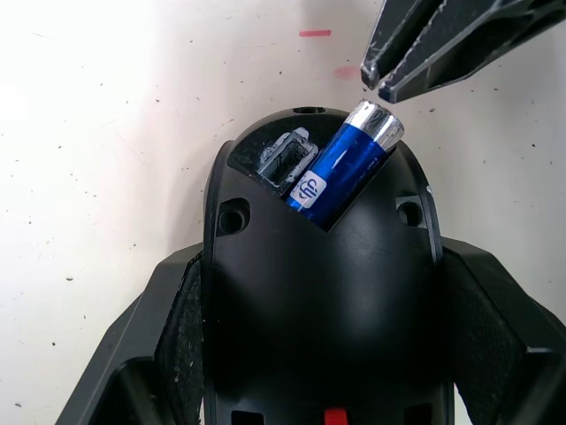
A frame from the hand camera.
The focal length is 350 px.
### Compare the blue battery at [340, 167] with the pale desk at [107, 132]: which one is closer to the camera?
the blue battery

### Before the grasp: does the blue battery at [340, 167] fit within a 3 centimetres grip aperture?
yes

